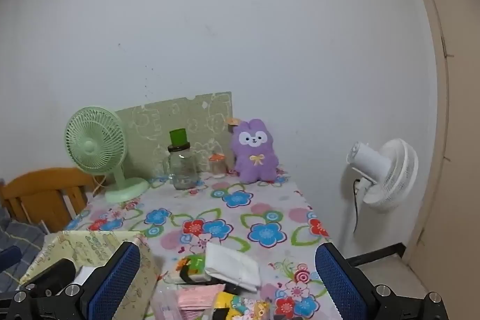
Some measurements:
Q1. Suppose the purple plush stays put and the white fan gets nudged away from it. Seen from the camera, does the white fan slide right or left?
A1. right

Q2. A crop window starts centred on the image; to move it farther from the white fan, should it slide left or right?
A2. left

